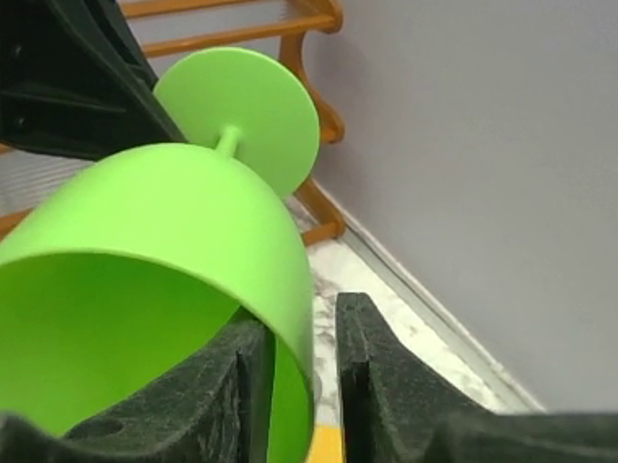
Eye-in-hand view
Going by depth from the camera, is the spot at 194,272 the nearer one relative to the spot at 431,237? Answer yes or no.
Yes.
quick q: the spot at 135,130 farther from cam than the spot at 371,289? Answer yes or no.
No.
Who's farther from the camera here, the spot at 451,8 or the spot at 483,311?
The spot at 483,311.
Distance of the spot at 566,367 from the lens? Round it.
70 cm.
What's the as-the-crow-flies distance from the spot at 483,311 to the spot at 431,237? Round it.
11 cm.
